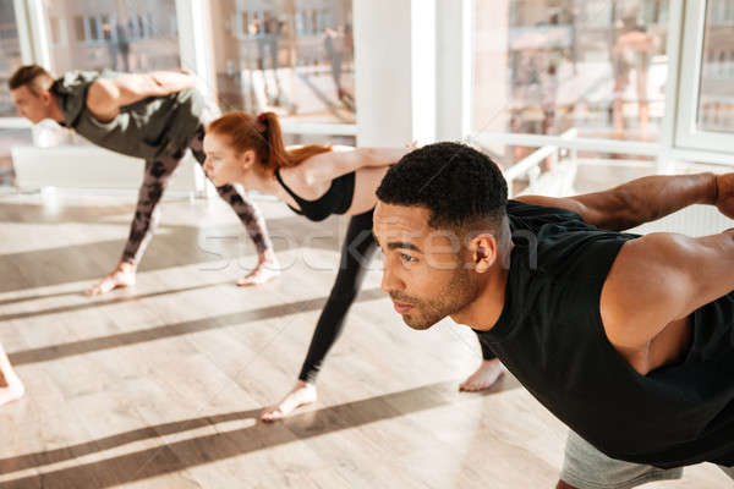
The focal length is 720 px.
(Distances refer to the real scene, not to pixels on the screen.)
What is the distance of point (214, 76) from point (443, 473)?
360cm

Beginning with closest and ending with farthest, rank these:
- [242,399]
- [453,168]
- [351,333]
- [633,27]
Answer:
[453,168], [242,399], [351,333], [633,27]

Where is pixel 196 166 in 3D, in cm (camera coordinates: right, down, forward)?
(-112, -51, 473)

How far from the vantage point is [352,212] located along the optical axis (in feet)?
6.75

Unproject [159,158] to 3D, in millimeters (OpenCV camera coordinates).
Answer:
(-881, -367, 3062)

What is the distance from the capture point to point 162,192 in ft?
10.3

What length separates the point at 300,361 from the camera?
8.06ft

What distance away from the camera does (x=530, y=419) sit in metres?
2.01

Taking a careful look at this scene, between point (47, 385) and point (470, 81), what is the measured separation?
2647mm

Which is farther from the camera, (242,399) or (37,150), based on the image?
(37,150)

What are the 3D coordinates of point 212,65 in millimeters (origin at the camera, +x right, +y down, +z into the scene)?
(-1014, -1175, 4723)

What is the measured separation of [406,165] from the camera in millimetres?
971

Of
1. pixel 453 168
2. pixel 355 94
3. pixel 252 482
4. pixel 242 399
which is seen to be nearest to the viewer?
pixel 453 168

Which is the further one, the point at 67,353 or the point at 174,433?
the point at 67,353

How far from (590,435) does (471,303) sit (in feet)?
0.84

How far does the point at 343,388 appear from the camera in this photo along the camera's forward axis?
224 centimetres

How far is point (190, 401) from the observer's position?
7.21 ft

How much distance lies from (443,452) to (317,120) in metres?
3.09

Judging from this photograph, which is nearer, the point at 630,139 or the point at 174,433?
the point at 174,433

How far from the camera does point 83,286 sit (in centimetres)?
327

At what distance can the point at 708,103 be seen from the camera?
3084 mm

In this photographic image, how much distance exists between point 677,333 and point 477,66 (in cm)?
316

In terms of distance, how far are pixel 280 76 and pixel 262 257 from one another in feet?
5.91
